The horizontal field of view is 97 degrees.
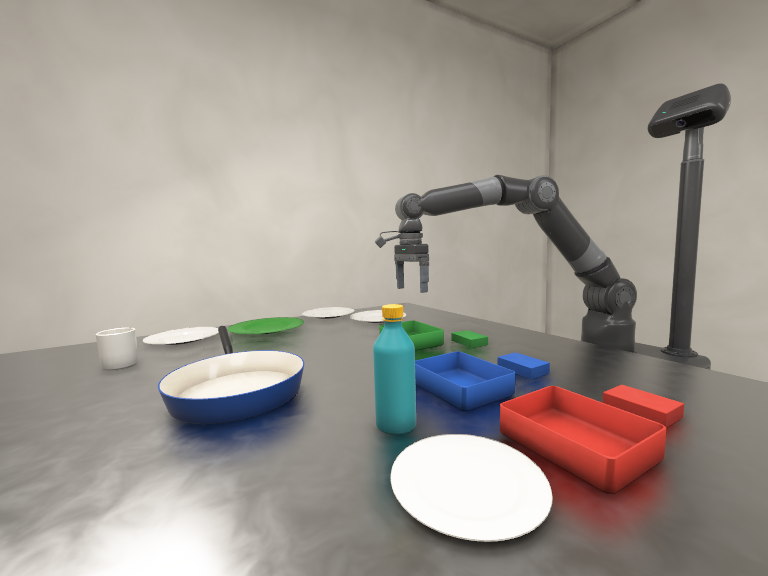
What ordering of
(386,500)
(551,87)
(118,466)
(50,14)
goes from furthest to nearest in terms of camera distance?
(551,87), (50,14), (118,466), (386,500)

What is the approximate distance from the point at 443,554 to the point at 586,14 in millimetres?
2798

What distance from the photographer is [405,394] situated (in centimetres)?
50.7

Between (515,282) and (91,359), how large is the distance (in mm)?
2301

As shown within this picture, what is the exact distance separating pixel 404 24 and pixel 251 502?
2.206 metres

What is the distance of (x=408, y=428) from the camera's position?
515 mm

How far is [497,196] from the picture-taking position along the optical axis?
3.227 feet

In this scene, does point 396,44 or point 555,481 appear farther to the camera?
point 396,44

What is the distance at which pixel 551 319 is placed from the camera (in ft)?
8.509

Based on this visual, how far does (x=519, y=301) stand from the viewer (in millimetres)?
2472

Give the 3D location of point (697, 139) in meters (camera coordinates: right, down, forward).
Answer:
(0.903, -0.428, 0.988)

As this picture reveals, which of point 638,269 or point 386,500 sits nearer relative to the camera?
point 386,500

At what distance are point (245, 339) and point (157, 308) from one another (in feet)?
1.831

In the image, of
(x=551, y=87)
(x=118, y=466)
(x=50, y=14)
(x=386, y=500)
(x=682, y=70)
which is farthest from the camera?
(x=551, y=87)

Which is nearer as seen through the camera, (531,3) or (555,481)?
(555,481)

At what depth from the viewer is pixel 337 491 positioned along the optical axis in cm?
39.9

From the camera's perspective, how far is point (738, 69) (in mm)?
1627

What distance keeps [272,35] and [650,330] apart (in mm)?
2538

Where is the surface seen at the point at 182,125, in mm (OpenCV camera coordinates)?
(-811, -654, 1381)

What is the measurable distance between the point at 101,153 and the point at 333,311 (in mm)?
1045

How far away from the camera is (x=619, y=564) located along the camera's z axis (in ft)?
0.977

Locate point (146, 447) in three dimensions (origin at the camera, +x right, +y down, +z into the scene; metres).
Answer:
(-0.348, 0.234, 0.503)

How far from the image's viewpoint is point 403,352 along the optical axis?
0.499 meters
